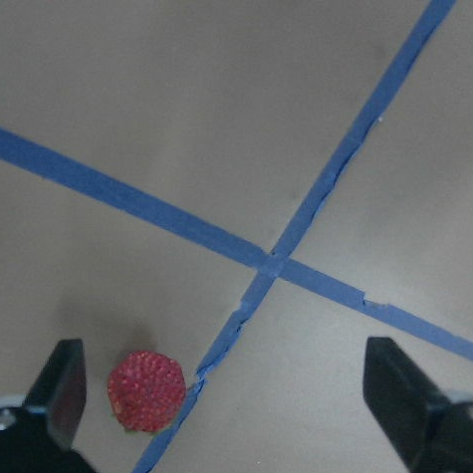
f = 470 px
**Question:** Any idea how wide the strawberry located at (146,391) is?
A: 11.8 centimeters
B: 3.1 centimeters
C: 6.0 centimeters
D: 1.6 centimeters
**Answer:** B

